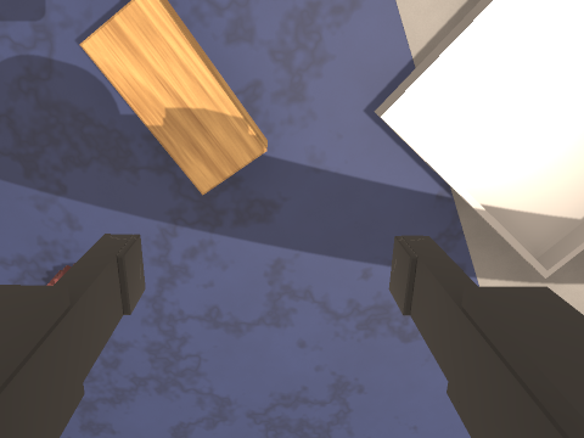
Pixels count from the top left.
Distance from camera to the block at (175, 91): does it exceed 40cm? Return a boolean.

False

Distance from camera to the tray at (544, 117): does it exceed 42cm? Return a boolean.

False

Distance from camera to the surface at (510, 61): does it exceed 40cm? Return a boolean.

False

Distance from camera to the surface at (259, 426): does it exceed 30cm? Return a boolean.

True

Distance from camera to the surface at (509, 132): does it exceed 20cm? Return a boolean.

True

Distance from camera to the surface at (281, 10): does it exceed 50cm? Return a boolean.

False

